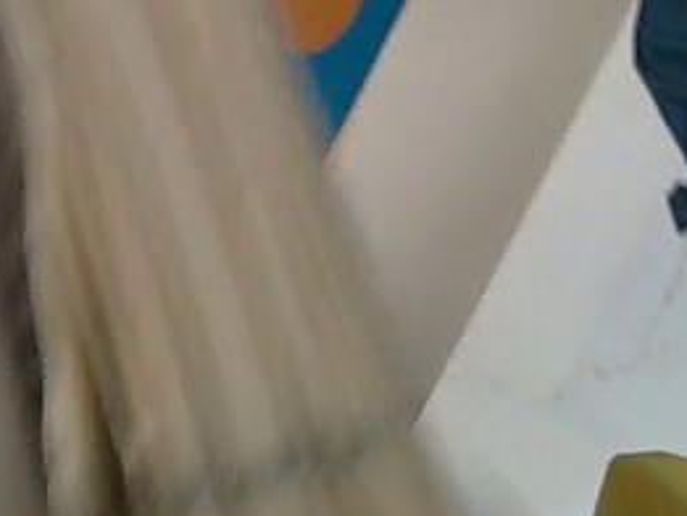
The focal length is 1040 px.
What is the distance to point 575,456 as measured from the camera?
0.59 meters

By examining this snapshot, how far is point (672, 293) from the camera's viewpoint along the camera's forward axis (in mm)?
568

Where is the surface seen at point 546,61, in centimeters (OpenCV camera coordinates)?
(15.2, -15.1, 82.0)

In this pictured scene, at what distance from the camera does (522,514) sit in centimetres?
60.5

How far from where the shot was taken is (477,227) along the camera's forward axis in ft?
2.73

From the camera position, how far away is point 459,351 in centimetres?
76.4

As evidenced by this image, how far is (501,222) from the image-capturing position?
2.737 feet

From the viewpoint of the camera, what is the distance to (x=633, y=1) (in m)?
0.83

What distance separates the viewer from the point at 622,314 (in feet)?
1.98

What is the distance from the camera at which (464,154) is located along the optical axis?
0.82 m

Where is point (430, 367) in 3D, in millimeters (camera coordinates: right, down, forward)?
(63, 83, 845)
